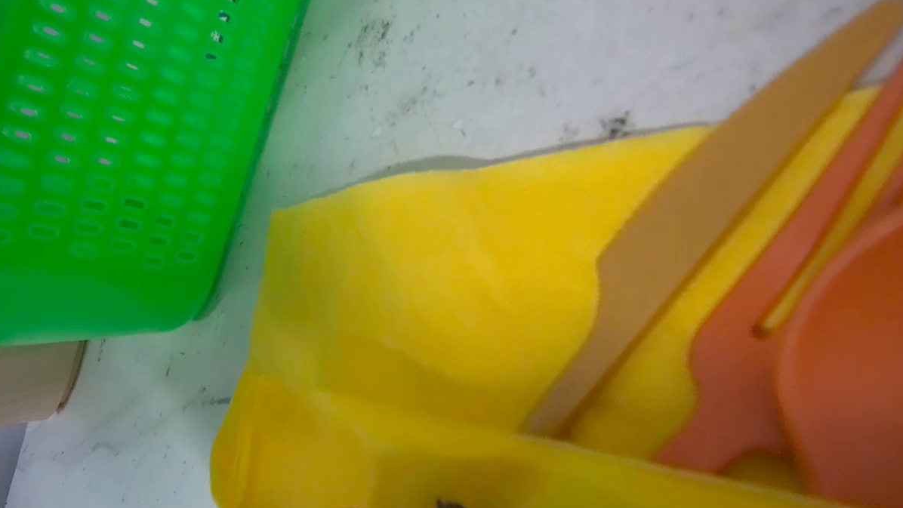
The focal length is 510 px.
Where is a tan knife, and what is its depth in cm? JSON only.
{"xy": [692, 208], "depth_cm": 8.1}
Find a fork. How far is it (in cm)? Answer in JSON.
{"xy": [732, 425], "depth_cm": 7.1}
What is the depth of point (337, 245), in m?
0.151
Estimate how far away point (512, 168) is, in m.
0.110
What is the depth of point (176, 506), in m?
0.204
